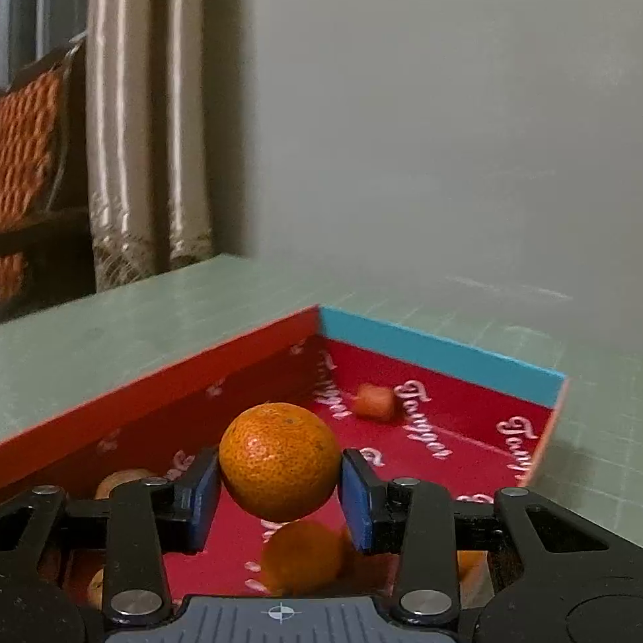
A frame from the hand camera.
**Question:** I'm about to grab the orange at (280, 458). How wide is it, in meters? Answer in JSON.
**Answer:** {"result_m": 0.028}

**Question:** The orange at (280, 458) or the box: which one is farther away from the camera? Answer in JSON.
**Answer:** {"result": "box"}

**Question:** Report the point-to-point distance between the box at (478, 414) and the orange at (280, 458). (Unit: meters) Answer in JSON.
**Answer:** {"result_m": 0.192}

